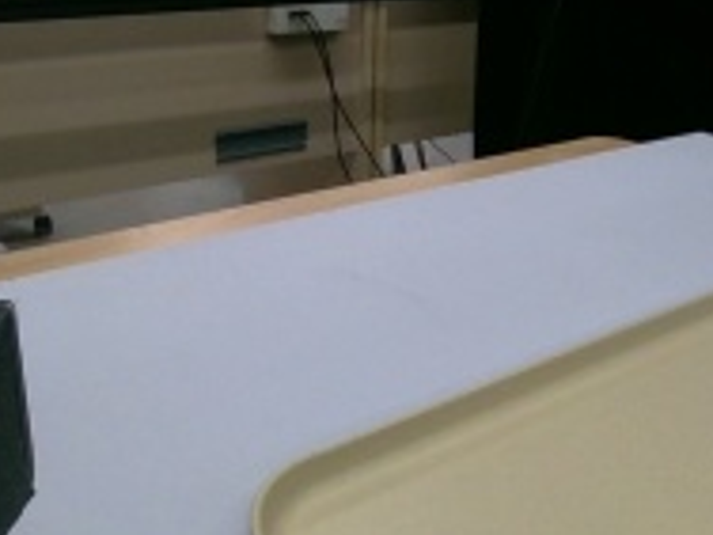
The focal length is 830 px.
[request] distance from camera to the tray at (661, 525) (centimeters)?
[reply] 25.3cm
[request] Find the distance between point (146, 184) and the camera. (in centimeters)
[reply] 153.2cm
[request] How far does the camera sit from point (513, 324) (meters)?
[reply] 0.384m
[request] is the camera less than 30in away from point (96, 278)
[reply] Yes
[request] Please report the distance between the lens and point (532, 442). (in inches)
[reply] 11.5in
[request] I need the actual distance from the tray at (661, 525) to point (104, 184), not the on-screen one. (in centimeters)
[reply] 136.9cm
